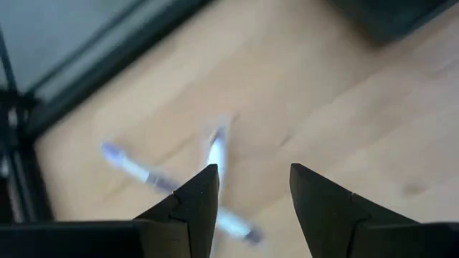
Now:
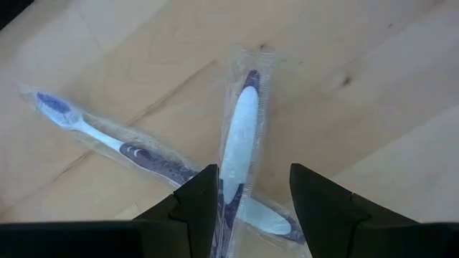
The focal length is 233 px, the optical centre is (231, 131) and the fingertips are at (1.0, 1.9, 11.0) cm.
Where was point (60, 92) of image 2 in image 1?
[116, 138]
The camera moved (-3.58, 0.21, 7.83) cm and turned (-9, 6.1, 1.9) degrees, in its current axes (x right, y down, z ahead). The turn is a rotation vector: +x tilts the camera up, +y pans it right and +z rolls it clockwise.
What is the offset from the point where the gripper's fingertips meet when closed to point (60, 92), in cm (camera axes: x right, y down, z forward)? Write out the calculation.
Match in image 1: (116, 138)
Lens distortion: small
Without the rotation = (116, 138) rotated by (9, -6.1, -1.9) degrees = (82, 105)
Shift in x = 82 - 60 = 22 px
Pixels from centre = 82 - 231 = -149 px
Depth = (focal length * move right - pixels from centre * move ahead) / shift = (233 * (-3.58) - (-149) * 7.83) / 22 = (-834.14 - (-1166.67)) / 22 = 332.53 / 22 = 15.1 cm
Right of the camera ~ -11.3 cm
Down from the camera ~ -2.6 cm
Offset = (right, down, depth) - fingertips = (-11.3, -2.6, 15.1) - (1.0, 1.9, 11.0) = (-12.3, -4.5, 4.1) cm
Would the fingertips close on that exact spot? no
